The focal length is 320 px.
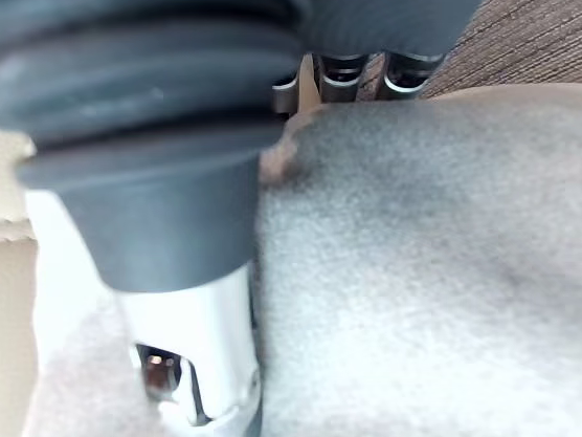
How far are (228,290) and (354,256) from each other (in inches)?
1.67

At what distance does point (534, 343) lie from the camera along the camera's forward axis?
79 mm

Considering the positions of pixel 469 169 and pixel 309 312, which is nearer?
pixel 309 312

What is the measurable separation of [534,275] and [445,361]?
0.037m

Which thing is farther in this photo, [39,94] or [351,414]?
[351,414]

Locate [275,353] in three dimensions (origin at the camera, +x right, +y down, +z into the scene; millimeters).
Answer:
(-4, 40, 92)

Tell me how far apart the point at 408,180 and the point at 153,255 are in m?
0.085

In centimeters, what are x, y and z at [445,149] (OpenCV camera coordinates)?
(5.7, -2.5, 11.7)

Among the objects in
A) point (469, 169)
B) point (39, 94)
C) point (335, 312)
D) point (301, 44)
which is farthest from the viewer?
point (469, 169)

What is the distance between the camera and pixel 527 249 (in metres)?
0.097

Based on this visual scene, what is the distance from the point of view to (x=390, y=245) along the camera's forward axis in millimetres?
99

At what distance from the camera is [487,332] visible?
8.2cm

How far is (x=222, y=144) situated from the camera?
5.7cm

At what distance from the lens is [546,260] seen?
0.094m

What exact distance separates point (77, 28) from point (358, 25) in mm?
63

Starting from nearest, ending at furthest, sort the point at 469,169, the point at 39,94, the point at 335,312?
the point at 39,94 → the point at 335,312 → the point at 469,169

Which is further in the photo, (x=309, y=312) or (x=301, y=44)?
(x=309, y=312)

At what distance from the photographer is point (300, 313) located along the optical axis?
0.093m

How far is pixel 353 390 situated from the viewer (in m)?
0.087

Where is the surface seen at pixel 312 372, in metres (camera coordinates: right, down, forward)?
(0.006, 0.044, 0.090)

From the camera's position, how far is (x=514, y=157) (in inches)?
4.57

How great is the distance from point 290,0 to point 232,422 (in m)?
0.101
